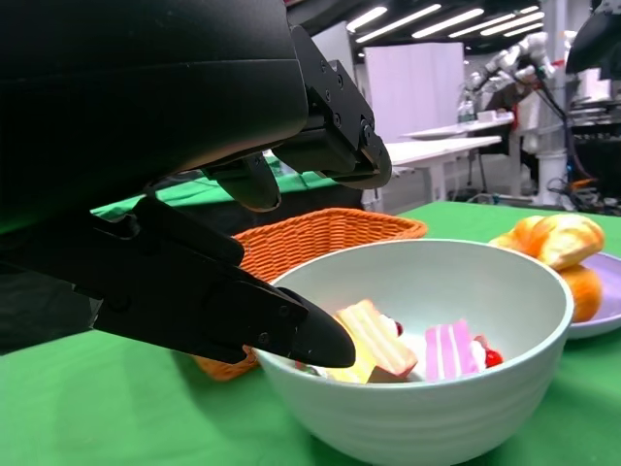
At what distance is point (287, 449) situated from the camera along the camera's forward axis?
0.257m

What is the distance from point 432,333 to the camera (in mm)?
294

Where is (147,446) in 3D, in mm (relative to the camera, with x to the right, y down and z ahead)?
(-125, 156, 278)

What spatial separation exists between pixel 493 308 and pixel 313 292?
5.62 inches

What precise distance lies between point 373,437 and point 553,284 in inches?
5.66

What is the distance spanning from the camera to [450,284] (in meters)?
0.323

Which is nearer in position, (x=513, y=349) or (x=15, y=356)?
(x=513, y=349)

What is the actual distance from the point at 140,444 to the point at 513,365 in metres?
0.266

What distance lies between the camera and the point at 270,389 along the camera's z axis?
31.8cm

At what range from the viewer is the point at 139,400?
0.330m

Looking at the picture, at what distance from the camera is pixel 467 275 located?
0.312 metres

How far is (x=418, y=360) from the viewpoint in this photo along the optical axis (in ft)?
0.986

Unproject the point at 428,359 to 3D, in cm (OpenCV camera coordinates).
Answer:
(8.0, 9.0, 27.4)

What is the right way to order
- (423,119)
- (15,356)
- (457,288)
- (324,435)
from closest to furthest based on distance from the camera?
(324,435), (457,288), (15,356), (423,119)

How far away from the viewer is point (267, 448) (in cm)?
26.1

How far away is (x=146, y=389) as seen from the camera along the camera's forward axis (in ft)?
1.122

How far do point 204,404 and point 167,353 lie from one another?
10.3 centimetres

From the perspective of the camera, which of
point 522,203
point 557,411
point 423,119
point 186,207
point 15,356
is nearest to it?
point 557,411

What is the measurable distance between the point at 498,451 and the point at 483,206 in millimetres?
587

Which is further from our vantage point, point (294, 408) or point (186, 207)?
point (186, 207)

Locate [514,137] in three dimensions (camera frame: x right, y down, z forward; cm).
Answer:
(155.5, -76.1, 298.7)

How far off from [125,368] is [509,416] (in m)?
0.351

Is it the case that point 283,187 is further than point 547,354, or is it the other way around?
point 283,187
